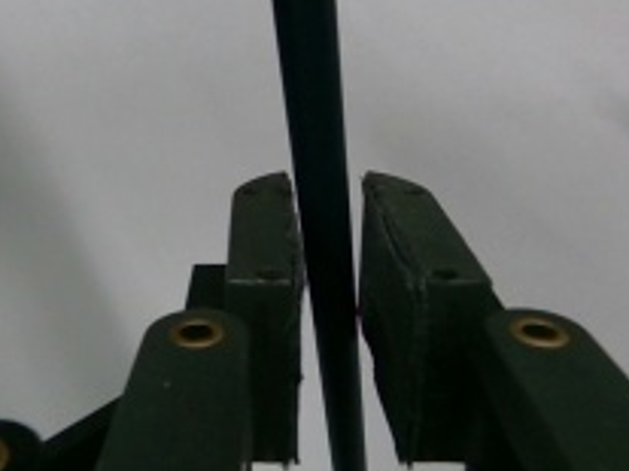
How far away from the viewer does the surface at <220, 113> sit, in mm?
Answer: ~249 mm
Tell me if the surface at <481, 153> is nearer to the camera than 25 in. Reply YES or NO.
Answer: YES
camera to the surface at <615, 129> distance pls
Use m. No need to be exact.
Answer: ~0.27 m
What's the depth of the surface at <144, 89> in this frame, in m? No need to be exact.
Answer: ~0.25 m
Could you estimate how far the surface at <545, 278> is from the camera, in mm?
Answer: ~219 mm
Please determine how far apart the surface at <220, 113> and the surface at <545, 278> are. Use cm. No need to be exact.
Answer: ~13 cm
